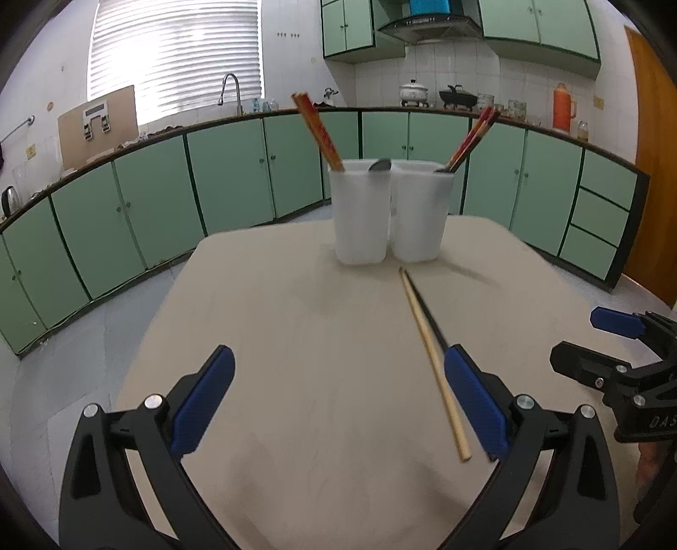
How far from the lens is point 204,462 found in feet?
0.43

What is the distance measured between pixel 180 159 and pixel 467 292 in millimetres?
1469

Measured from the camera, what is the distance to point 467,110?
1428mm

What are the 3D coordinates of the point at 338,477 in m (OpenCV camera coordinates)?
(-0.001, 0.126, 0.128)

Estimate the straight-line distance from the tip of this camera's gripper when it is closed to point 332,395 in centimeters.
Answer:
7.5

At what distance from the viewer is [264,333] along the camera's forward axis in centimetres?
23.8

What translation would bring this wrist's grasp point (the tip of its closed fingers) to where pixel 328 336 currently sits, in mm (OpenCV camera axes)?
(-10, 18, 103)

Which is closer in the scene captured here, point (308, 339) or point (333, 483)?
point (333, 483)

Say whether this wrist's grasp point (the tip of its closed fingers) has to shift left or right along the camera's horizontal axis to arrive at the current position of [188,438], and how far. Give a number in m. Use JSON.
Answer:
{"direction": "left", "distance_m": 0.049}

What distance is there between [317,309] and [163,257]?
143.6 cm

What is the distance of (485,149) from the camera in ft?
4.11

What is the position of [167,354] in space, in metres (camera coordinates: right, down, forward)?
(-0.174, 0.077, 0.212)

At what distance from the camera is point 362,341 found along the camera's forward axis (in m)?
0.23

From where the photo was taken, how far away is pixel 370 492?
0.388ft

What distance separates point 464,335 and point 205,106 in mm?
2130

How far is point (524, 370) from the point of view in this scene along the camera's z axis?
0.18m

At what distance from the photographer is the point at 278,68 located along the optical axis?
5.407ft

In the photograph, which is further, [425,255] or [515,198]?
[515,198]

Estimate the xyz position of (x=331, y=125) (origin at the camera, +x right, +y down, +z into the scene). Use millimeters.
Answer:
(-61, -1133, 1695)

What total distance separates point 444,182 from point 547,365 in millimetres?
223

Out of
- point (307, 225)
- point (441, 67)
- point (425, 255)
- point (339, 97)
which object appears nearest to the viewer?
point (425, 255)

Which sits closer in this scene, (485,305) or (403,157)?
(485,305)

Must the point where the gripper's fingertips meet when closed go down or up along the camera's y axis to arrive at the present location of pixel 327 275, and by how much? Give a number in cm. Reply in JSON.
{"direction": "up", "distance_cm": 3.8}

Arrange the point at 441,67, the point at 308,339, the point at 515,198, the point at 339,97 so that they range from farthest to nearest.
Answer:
the point at 339,97 → the point at 441,67 → the point at 515,198 → the point at 308,339

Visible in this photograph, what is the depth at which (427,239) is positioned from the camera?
31.2cm

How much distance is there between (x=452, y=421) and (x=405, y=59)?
2.67 meters

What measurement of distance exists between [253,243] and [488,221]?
0.44 m
